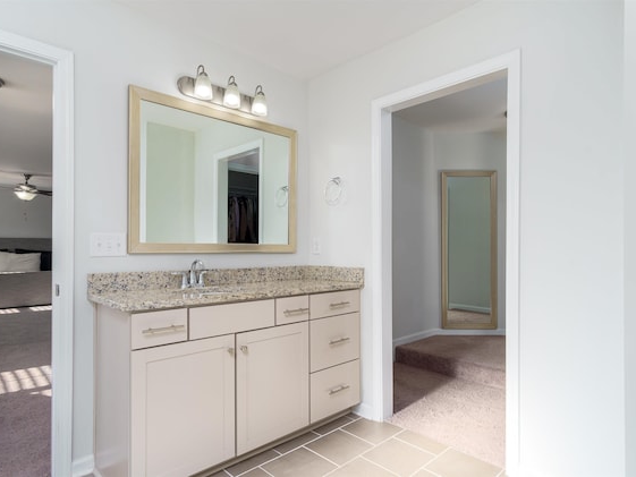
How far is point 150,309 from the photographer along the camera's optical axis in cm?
160

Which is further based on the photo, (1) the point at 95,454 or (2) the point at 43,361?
(2) the point at 43,361

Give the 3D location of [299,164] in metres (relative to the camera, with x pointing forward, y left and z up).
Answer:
(2.92, 0.14, 0.57)

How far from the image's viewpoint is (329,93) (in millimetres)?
2831

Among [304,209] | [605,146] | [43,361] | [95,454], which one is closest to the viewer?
[605,146]

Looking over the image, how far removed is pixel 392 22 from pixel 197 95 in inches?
48.0

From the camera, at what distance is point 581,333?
163 cm

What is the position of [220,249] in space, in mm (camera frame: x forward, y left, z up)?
(2449, 622, -73)

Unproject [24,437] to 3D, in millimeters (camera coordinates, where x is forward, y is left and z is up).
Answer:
(2204, 1664, -1133)

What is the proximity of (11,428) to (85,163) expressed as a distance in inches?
66.2

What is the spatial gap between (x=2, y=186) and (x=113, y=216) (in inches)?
254

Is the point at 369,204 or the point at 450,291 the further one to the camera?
the point at 450,291

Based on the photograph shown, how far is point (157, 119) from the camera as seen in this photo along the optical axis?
219 centimetres

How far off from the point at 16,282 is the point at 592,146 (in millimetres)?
6303

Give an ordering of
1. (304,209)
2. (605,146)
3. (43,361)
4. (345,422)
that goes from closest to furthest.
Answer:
(605,146), (345,422), (304,209), (43,361)

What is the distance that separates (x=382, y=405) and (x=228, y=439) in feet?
3.45

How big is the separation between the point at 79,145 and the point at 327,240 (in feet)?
5.30

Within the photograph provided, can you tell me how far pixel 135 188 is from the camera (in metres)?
2.08

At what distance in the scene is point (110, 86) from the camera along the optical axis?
2.01m

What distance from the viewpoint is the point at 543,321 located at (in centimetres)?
175

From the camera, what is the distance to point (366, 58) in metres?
2.58

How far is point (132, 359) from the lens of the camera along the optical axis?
1.57 meters

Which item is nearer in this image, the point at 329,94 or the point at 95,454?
the point at 95,454
